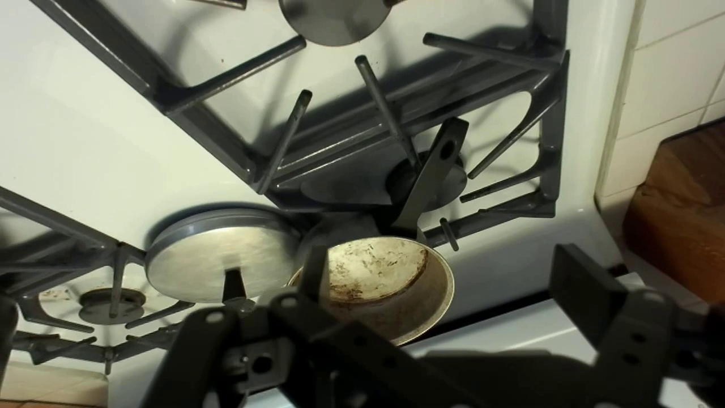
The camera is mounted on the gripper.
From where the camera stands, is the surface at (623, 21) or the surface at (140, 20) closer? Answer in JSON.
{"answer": "surface at (140, 20)"}

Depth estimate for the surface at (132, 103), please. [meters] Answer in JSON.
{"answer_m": 0.271}

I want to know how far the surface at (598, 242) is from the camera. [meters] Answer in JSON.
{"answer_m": 0.496}

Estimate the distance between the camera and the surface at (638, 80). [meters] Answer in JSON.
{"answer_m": 0.336}

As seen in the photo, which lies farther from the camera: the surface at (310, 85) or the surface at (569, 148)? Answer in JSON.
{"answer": "surface at (569, 148)"}

